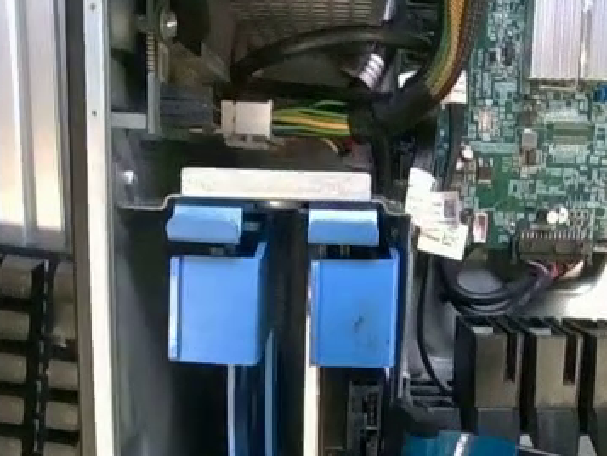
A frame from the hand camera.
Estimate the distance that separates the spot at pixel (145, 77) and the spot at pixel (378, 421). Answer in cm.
10.9 cm
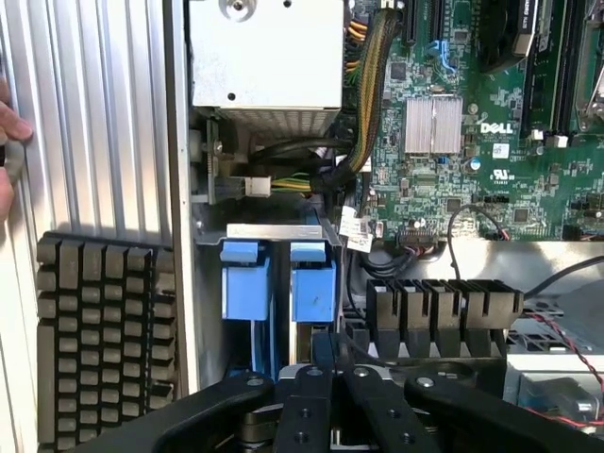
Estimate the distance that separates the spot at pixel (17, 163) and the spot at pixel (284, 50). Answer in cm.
29.0 cm
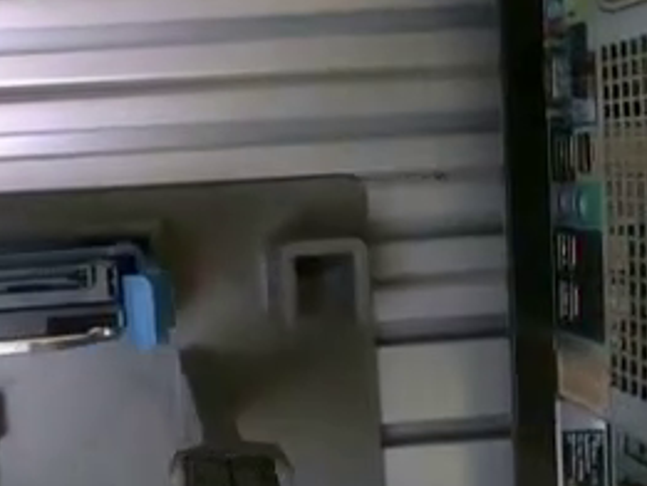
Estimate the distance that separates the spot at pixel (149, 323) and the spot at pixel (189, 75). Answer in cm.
17.8 cm
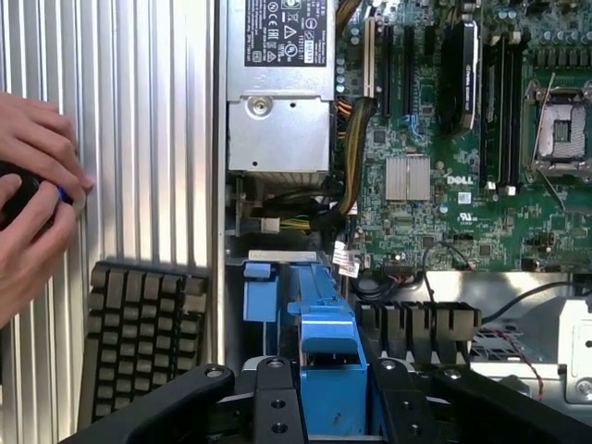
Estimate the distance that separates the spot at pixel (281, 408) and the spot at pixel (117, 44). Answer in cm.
44.1 cm
